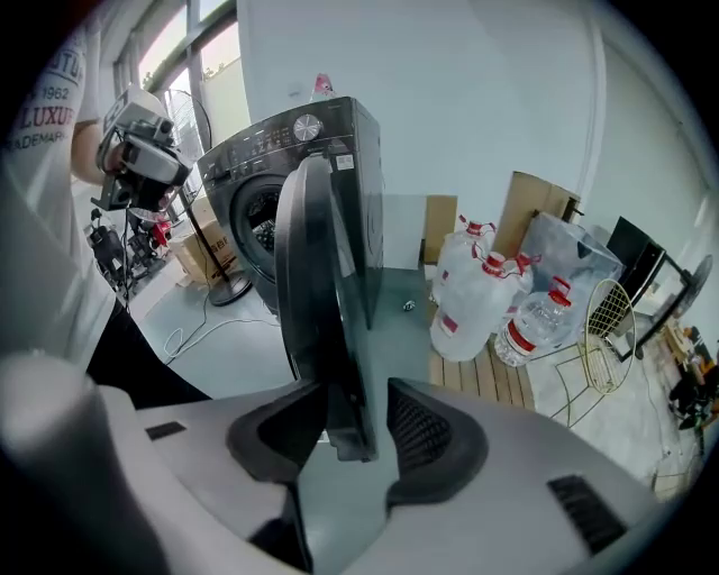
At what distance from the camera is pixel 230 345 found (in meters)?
0.821

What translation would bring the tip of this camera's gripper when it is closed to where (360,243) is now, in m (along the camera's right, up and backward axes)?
(0.007, 0.197, -0.375)

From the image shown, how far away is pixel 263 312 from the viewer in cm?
97.8

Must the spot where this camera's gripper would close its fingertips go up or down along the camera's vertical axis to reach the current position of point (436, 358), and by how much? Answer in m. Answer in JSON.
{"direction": "down", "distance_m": 0.271}

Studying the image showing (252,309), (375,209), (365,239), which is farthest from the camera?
(252,309)

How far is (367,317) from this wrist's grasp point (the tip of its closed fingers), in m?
0.627

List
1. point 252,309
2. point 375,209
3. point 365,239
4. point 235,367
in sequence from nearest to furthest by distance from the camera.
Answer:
point 365,239, point 375,209, point 235,367, point 252,309

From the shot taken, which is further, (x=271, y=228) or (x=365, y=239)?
(x=271, y=228)

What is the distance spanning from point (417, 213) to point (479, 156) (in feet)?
1.770

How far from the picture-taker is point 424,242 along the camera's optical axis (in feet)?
3.571

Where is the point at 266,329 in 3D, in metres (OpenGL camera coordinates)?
(-0.534, -0.211, -0.891)

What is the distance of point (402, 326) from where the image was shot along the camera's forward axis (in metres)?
0.820

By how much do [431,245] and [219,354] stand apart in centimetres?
149.8

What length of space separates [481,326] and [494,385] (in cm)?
38.3

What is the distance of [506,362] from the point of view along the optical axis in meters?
0.715

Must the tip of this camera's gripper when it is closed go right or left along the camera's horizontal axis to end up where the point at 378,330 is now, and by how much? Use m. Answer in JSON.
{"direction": "right", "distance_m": 0.094}

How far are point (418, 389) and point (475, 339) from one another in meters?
0.696

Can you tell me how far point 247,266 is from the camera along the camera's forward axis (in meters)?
0.680

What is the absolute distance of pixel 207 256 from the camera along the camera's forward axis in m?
1.090

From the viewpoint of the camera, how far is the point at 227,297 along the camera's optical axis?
104.9 cm

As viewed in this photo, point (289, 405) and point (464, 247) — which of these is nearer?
point (289, 405)

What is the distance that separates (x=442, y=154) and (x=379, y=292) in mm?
901

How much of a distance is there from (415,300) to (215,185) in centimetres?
104.5

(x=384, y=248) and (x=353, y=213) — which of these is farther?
(x=384, y=248)

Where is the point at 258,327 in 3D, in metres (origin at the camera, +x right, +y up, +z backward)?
(-0.596, -0.203, -0.904)

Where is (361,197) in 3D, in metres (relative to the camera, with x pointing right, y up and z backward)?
(0.003, 0.244, -0.398)

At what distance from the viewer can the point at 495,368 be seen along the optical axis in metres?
0.695
